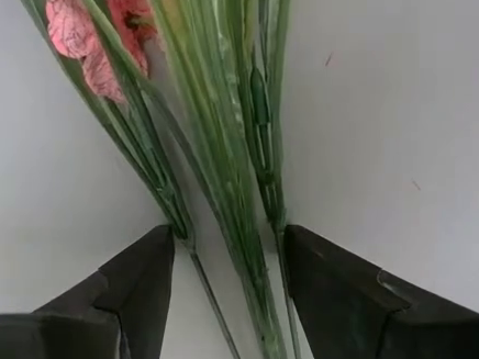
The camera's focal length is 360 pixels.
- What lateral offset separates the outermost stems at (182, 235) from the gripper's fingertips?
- Left by 14mm
